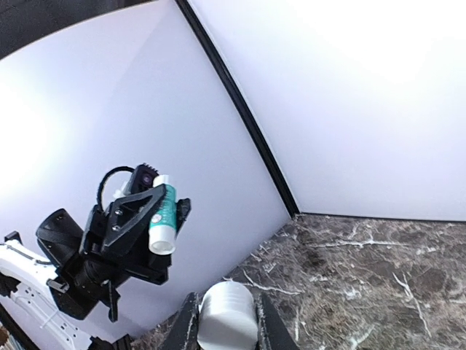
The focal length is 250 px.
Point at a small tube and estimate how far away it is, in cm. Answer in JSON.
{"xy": [162, 226], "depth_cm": 20.3}
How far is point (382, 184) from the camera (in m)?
0.556
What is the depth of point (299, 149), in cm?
74.8
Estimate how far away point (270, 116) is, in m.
0.779
